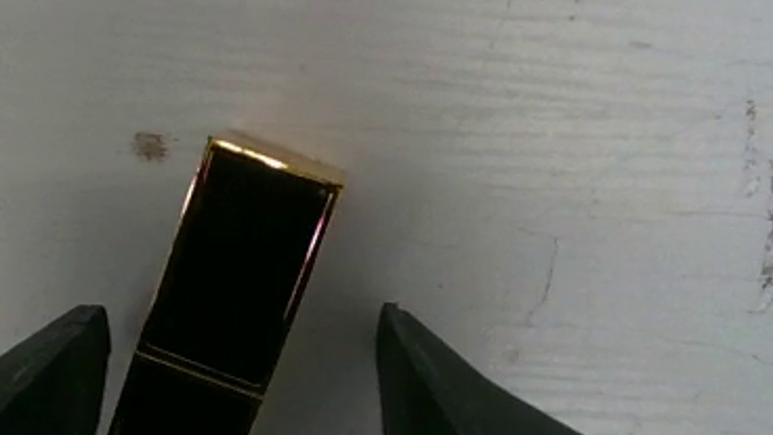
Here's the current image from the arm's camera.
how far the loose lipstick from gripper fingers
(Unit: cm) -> 1.7 cm
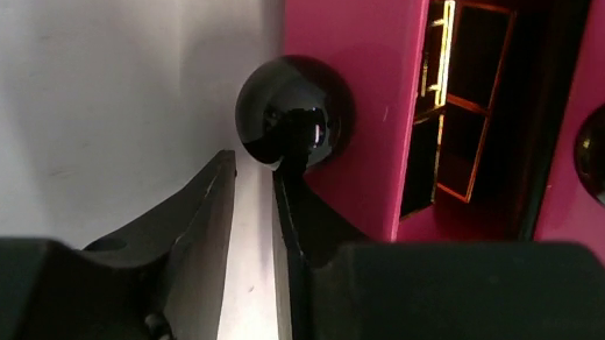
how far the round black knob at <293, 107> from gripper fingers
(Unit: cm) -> 4.4 cm
